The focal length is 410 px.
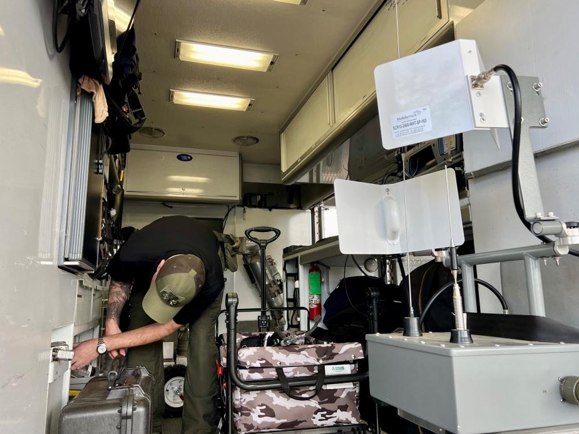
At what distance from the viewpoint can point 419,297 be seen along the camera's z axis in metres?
1.71

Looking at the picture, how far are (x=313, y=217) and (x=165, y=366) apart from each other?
214 centimetres

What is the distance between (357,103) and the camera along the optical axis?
2510 mm

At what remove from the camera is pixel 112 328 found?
2.20 m

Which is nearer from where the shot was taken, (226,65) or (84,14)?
(84,14)

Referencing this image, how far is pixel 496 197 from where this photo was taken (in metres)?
1.29

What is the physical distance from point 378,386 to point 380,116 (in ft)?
2.08

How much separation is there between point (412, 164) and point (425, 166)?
92 millimetres

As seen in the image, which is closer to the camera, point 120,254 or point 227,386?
point 227,386

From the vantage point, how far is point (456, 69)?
91 cm

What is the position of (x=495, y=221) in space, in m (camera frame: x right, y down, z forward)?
(0.64, 0.01, 1.28)

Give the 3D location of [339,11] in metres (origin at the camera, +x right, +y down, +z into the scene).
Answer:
(0.29, -1.20, 2.41)

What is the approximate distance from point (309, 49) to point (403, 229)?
76.6 inches

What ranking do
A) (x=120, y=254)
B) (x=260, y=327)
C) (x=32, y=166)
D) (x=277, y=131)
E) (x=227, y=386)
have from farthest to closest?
(x=277, y=131), (x=260, y=327), (x=120, y=254), (x=227, y=386), (x=32, y=166)

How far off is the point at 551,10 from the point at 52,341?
1711 millimetres

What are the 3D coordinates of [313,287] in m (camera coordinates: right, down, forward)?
(0.20, 0.56, 3.30)

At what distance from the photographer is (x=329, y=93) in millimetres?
2954

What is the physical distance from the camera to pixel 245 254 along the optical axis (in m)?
4.22

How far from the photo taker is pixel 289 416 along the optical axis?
5.38 ft

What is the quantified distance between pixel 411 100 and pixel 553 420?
699 millimetres

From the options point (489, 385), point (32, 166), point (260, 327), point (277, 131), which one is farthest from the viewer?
point (277, 131)

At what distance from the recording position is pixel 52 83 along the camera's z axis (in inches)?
43.5

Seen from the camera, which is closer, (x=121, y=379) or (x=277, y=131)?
(x=121, y=379)
